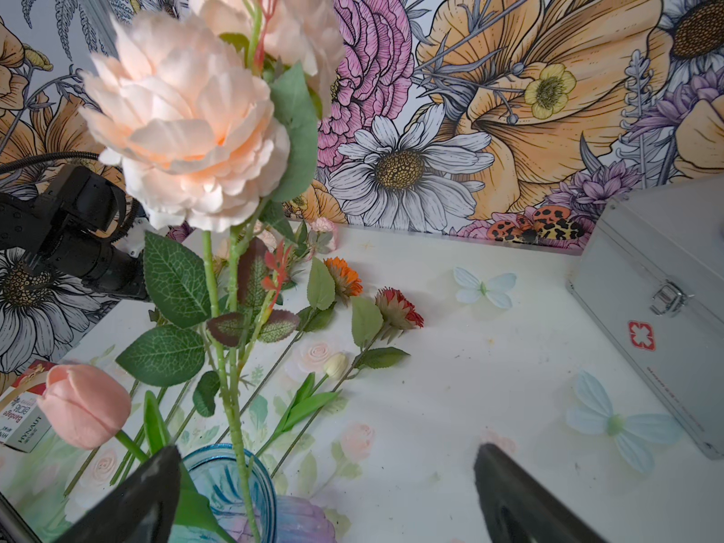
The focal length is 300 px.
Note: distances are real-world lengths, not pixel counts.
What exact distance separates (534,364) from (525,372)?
0.019m

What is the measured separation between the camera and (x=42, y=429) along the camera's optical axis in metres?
0.441

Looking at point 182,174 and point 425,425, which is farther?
point 425,425

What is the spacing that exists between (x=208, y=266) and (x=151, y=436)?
128 millimetres

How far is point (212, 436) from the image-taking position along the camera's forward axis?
420 millimetres

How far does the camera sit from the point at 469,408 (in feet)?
1.380

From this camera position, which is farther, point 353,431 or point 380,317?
point 380,317

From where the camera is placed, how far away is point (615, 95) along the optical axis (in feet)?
1.555

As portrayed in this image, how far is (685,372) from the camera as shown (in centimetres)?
37.5

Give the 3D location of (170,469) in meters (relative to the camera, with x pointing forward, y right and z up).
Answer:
(0.076, -0.053, -0.051)

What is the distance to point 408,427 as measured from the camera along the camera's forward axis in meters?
0.410

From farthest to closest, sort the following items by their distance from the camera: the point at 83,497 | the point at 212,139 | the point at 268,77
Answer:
the point at 83,497 > the point at 268,77 > the point at 212,139

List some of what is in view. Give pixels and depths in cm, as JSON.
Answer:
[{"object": "salmon-pink tulip", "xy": [85, 404], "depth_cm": 13.8}, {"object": "tall pale pink spray", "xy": [188, 123], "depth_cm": 9.2}]

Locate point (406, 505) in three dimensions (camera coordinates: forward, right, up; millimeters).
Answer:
(353, 50, -255)

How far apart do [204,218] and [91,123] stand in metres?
0.044

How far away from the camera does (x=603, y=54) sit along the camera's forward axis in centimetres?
45.0

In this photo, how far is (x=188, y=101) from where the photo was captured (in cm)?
9.5

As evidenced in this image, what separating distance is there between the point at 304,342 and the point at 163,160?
441mm
